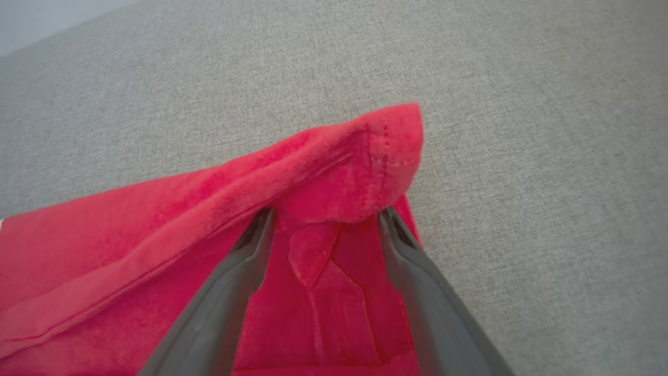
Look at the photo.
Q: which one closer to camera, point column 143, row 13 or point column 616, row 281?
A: point column 616, row 281
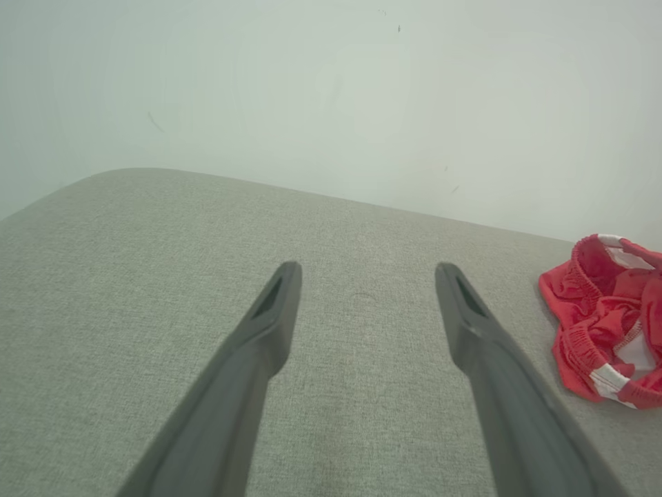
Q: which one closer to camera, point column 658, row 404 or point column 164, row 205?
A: point column 658, row 404
